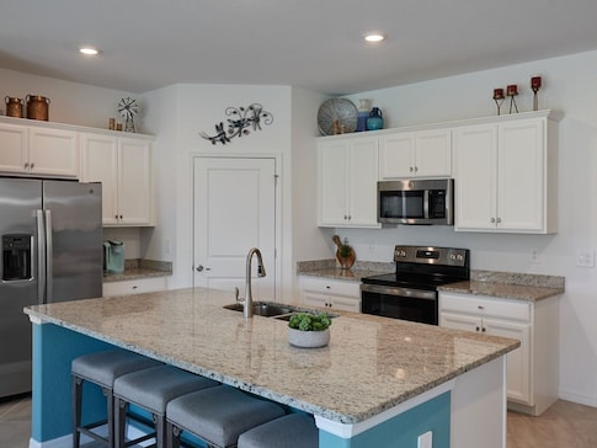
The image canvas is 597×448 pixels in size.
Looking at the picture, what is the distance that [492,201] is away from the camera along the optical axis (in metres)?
4.19

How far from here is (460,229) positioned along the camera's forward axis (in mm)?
4411

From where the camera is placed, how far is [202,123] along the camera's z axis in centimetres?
511

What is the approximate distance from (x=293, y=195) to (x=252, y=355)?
312 cm

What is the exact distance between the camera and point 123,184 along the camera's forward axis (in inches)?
201

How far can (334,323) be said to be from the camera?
9.19 ft

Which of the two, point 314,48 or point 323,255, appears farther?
point 323,255

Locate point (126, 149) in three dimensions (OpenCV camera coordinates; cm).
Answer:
(-164, -71, 513)

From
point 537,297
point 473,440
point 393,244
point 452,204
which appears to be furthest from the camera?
point 393,244

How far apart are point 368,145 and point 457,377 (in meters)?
3.25

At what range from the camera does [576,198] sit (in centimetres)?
408

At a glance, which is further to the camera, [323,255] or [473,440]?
[323,255]

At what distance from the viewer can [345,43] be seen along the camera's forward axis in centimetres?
382

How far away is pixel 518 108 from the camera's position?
14.3 feet

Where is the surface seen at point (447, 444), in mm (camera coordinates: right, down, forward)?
(559, 828, 2037)

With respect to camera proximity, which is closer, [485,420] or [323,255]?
[485,420]

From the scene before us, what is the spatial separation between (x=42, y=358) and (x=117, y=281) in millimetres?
1657

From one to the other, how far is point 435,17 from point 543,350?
245 centimetres

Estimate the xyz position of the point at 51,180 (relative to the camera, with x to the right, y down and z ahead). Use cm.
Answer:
(-207, -37, 451)

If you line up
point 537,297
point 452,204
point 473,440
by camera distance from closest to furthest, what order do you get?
point 473,440 < point 537,297 < point 452,204

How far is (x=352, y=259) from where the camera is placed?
5.50 meters

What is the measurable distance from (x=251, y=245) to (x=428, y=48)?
2.41 m

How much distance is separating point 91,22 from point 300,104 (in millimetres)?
2281
